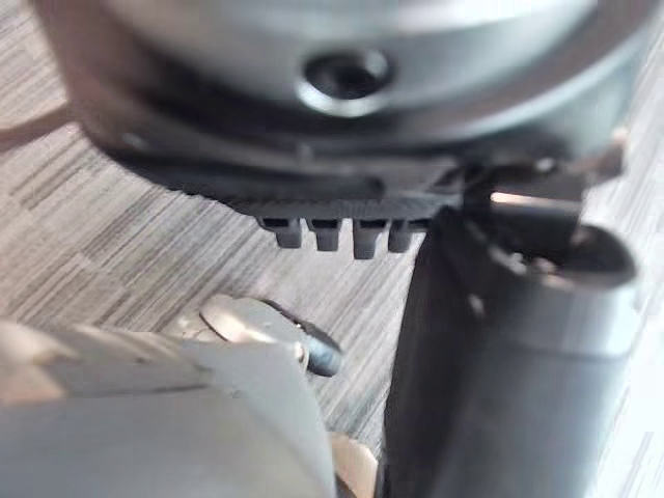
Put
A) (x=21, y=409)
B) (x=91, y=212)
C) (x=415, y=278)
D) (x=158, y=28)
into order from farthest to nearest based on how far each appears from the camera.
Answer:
(x=91, y=212) → (x=21, y=409) → (x=415, y=278) → (x=158, y=28)

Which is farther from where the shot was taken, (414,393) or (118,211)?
(118,211)

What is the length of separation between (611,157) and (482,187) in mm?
22

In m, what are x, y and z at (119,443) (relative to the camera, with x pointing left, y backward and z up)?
(0.081, -0.111, -0.064)

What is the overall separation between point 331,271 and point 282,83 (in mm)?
549

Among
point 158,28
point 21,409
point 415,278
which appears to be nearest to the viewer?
point 158,28

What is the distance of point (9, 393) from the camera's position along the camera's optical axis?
106 mm

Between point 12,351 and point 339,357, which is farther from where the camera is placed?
point 339,357

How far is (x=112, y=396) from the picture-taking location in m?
0.127

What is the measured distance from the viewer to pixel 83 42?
0.045 meters

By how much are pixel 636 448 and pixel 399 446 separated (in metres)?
0.962

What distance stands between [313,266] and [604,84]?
55.3 centimetres

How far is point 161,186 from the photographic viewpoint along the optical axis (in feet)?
0.216

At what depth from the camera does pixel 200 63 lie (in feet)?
0.144

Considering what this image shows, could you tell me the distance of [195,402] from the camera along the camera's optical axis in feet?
0.510

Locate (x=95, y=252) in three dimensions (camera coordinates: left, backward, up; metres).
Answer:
(0.428, -0.529, 0.021)

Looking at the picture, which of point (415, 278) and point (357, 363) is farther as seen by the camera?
point (357, 363)

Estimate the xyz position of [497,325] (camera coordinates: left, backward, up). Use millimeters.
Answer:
(-23, -48, -9)

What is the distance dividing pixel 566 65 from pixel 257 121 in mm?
46

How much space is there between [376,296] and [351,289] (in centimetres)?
5.1

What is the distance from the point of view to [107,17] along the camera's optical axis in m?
0.042

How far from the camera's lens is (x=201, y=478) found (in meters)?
0.125

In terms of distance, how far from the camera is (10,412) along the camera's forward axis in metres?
0.096
